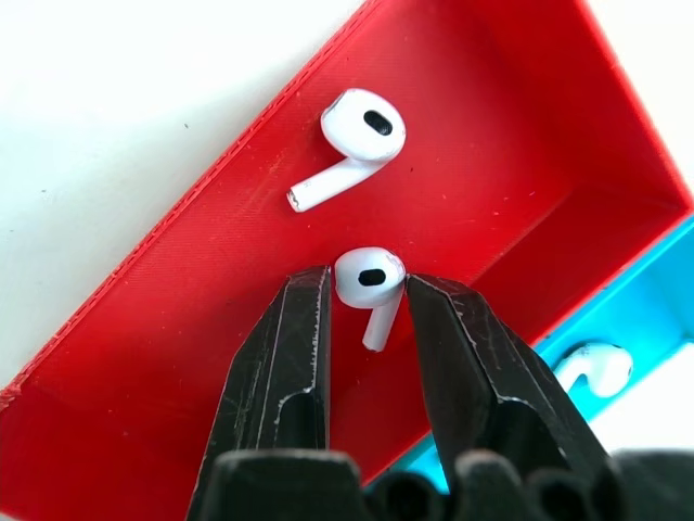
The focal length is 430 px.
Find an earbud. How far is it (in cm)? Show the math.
Pixel: (362, 125)
Edges: (290, 203), (389, 103)
Size in the image = sqrt((389 - 290)**2 + (203 - 103)**2) = 141 px
True size ~ 3.0 cm
Distance from the camera = focal length * true size / size in the image = 430 * 3.0 / 141 = 9.1 cm
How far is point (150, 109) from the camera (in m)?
0.091
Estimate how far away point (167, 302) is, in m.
0.103
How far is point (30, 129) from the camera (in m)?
0.089
